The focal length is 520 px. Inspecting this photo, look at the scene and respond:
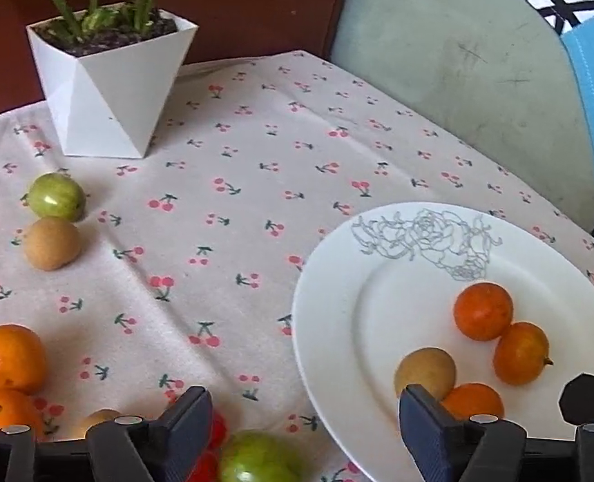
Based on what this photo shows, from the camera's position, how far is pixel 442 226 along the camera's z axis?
0.302 meters

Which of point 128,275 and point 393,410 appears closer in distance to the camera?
point 393,410

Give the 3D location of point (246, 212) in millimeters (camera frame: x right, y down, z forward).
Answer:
(-29, -17, 302)

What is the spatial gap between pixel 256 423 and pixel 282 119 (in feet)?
0.813

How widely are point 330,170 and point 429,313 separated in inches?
5.16

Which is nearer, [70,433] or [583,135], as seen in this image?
[70,433]

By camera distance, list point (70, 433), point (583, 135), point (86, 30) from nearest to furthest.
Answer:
point (70, 433)
point (86, 30)
point (583, 135)

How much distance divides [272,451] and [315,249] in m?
0.116

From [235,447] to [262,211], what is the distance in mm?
160

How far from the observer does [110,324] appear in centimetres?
22.9

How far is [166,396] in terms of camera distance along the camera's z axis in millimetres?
209

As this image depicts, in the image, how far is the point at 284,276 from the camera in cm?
27.1

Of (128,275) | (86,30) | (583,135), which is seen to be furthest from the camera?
(583,135)

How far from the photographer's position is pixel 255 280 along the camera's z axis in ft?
0.871

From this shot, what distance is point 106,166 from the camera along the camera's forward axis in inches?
12.45

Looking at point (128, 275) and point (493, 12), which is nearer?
point (128, 275)

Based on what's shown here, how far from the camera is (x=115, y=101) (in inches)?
11.18

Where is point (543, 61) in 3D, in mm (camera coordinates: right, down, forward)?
(196, -148, 364)

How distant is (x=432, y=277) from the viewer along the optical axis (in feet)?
0.924

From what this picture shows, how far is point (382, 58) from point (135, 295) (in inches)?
14.28

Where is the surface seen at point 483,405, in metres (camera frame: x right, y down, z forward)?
(0.075, 0.065, 0.190)

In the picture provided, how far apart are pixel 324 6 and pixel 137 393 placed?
0.410m

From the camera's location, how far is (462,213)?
312mm
